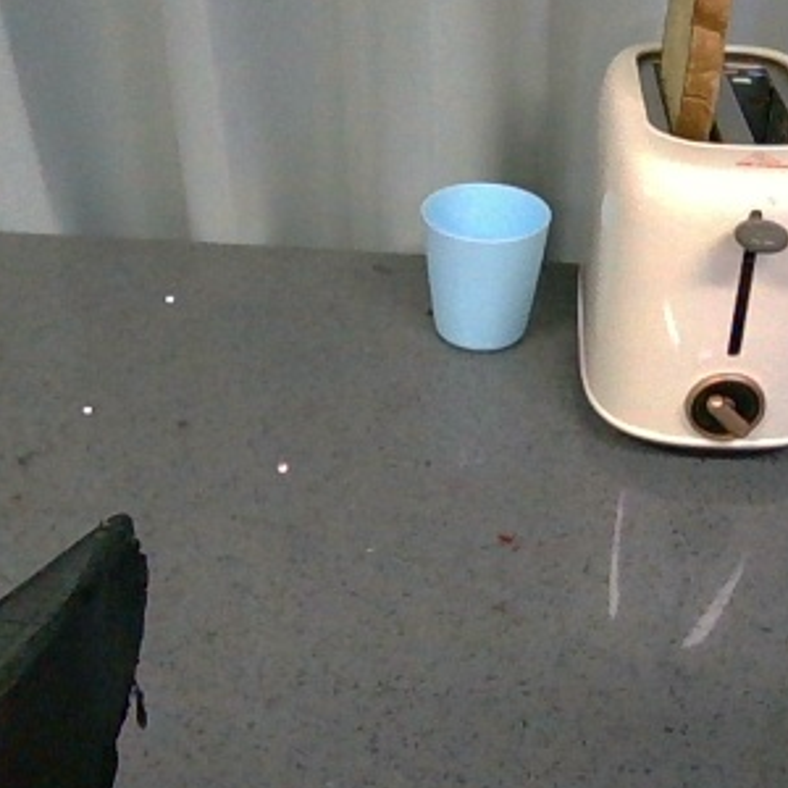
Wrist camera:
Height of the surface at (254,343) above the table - 0.0 cm.
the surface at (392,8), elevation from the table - 17.4 cm.
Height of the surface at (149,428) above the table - 0.0 cm.
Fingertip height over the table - 27.0 cm.
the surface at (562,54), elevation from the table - 15.0 cm.
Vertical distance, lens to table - 34.1 cm.
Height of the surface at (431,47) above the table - 15.4 cm.
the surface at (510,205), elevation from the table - 6.8 cm.
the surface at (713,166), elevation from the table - 16.3 cm.
